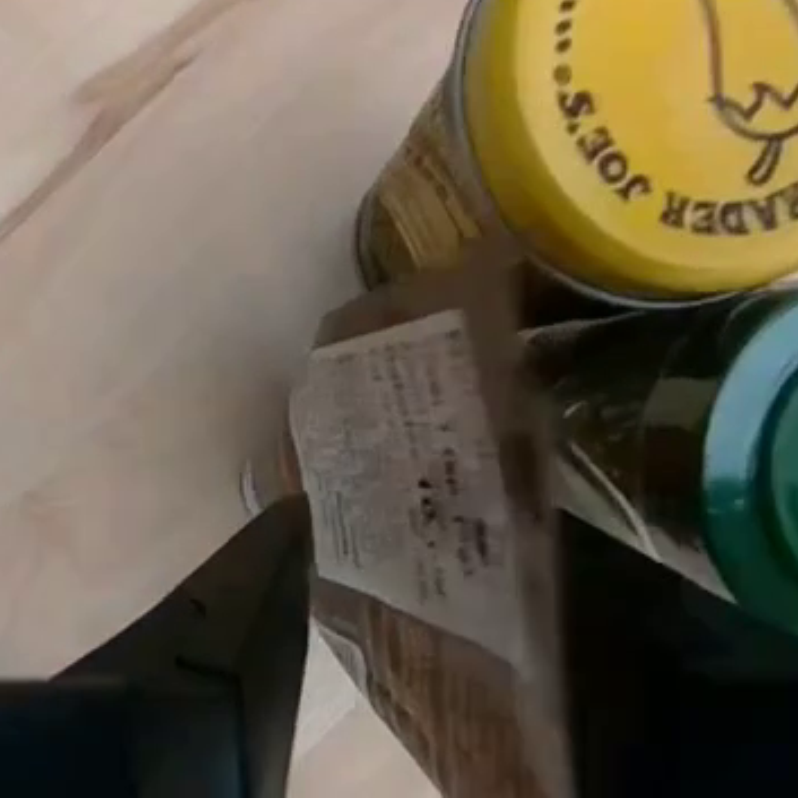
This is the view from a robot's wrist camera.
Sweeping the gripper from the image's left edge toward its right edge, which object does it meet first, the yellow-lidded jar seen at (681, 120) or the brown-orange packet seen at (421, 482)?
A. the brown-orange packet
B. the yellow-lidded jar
A. the brown-orange packet

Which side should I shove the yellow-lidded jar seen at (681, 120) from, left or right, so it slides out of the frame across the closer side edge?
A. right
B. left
B. left

